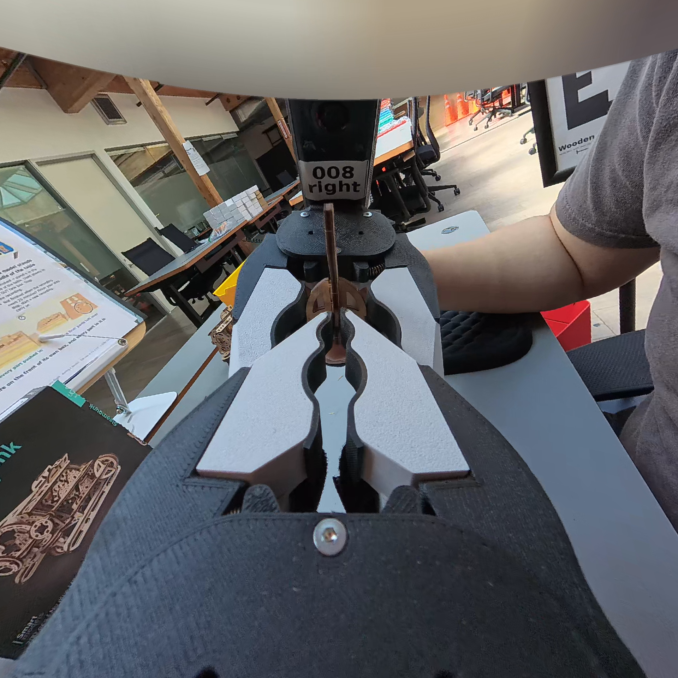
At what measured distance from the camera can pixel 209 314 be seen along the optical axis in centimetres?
301.2

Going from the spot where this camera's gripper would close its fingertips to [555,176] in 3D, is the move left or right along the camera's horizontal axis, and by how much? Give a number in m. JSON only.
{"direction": "right", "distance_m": 0.454}

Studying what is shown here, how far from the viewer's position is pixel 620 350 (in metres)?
0.369

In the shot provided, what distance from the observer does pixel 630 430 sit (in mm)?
251

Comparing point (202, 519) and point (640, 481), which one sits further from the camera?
point (640, 481)

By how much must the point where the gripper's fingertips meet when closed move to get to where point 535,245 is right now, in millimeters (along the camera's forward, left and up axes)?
(134, -198, 79)

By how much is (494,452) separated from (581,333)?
1151 millimetres

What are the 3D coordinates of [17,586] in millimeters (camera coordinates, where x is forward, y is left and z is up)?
(265, 300, -230)

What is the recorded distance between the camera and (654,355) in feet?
0.621

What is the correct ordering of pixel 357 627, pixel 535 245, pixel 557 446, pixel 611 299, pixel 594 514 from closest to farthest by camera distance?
pixel 357 627 < pixel 594 514 < pixel 557 446 < pixel 535 245 < pixel 611 299

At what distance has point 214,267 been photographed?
2.974 meters

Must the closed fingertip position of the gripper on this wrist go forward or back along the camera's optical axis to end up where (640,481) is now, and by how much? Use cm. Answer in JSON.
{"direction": "forward", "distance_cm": 2.9}

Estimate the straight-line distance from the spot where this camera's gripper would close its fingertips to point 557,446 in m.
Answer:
0.202

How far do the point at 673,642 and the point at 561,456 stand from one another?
9.5 cm

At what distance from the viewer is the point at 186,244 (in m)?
3.567

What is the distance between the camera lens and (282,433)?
73mm

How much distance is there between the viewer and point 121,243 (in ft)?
14.231

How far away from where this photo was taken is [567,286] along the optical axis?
11.37 inches

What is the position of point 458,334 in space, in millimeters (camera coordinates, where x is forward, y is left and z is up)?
(327, -137, 5)

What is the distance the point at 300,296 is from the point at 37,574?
1.298ft

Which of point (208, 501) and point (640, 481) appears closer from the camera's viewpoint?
point (208, 501)

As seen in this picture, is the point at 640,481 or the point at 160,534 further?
the point at 640,481

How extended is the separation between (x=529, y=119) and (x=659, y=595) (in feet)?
19.234

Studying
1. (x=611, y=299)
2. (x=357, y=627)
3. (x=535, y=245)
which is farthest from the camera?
(x=611, y=299)

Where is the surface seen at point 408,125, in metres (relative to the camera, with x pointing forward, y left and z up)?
(2.752, -0.671, 2.062)

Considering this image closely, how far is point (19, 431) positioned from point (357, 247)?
37.9 cm

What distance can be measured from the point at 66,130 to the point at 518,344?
6.108 m
